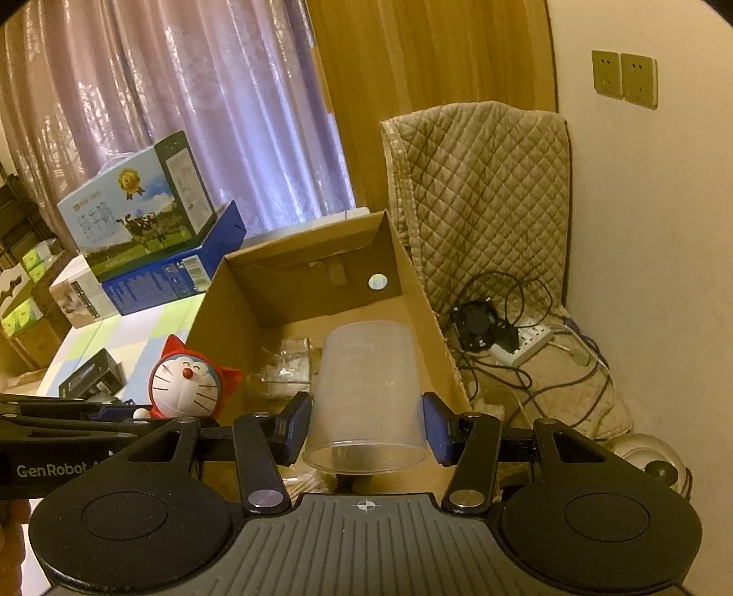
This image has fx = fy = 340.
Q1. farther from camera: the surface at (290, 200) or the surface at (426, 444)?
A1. surface at (290, 200)

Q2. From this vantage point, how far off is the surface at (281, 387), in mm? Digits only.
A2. 375

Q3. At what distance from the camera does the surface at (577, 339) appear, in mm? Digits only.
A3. 724

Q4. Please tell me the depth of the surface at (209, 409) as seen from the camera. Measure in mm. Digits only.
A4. 164

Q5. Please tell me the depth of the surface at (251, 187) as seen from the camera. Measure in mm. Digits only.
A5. 1471

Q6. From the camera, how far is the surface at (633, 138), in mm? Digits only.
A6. 403

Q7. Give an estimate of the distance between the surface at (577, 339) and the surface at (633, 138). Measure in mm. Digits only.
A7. 492

